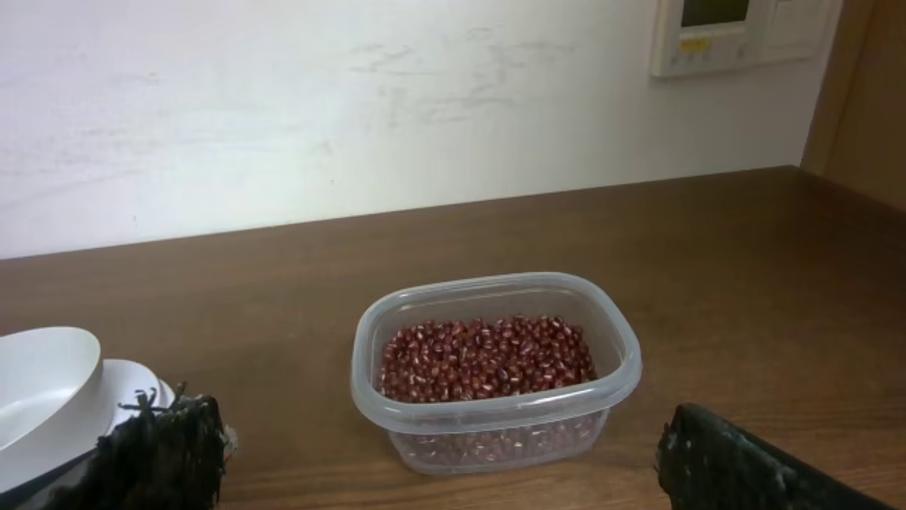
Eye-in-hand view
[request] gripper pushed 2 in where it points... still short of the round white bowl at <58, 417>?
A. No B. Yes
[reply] B. Yes
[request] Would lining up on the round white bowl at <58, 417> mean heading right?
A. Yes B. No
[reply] B. No
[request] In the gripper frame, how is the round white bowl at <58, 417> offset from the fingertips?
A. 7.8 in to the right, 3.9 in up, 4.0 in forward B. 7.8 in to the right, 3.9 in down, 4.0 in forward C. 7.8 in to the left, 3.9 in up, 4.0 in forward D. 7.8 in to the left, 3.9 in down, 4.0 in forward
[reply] D. 7.8 in to the left, 3.9 in down, 4.0 in forward
